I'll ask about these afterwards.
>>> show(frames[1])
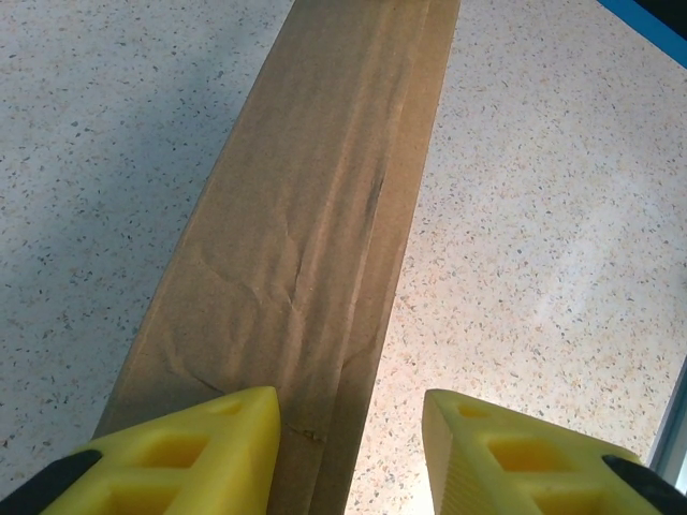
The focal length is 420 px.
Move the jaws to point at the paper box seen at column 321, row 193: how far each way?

0.8 cm to the left / 3.5 cm up

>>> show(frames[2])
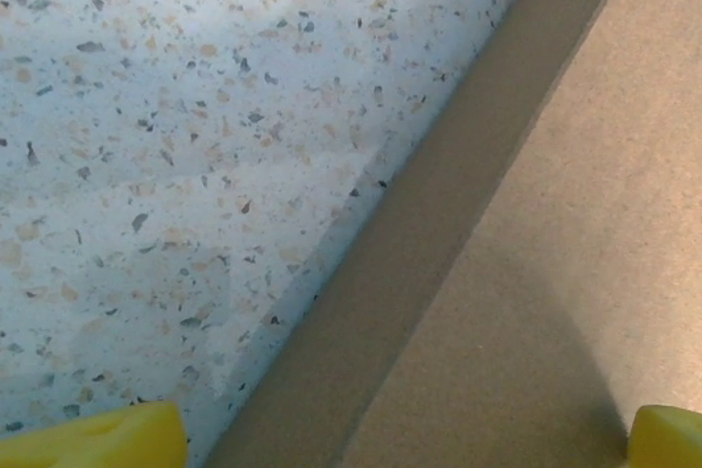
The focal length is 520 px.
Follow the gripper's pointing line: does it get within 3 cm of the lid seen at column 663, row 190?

No

